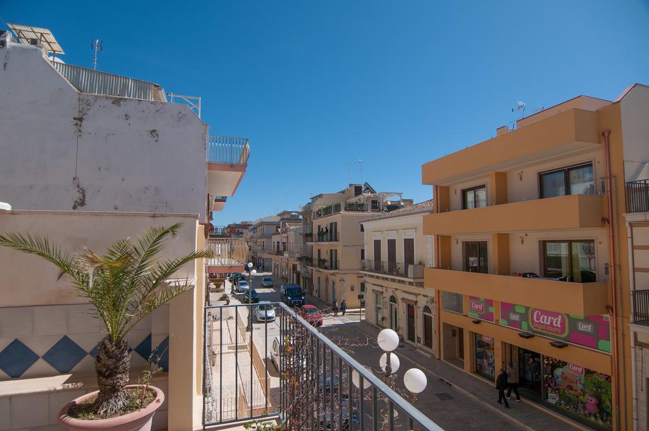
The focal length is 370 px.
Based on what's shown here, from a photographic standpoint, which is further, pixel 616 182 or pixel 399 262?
pixel 399 262

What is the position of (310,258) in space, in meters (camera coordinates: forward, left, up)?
(37.72, 1.46, -4.38)

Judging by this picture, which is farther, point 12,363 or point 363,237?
point 363,237

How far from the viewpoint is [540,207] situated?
11.3 meters

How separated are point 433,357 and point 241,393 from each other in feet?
39.8

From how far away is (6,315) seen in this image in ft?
13.1

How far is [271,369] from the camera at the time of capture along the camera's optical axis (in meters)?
13.8

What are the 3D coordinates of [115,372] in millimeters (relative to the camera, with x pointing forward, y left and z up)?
(3301, 1871, -1405)

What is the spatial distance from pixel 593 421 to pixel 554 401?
1.39 m

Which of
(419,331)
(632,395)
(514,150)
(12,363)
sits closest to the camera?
(12,363)

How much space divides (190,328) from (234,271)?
8.70 m

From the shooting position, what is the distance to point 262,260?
240 feet

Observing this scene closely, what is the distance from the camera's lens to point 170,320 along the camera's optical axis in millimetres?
4059

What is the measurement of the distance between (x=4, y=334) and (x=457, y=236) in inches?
613

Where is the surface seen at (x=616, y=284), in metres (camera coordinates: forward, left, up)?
(9.90, -7.86, -1.85)

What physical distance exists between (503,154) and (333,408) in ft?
41.2

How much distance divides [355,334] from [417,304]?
509cm

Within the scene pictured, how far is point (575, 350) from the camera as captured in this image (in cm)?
1091

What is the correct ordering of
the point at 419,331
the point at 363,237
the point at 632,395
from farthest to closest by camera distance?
the point at 363,237
the point at 419,331
the point at 632,395

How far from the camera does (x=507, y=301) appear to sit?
12.5 metres

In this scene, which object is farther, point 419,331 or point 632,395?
point 419,331

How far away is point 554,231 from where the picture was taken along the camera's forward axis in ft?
39.2

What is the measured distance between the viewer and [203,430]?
421 centimetres
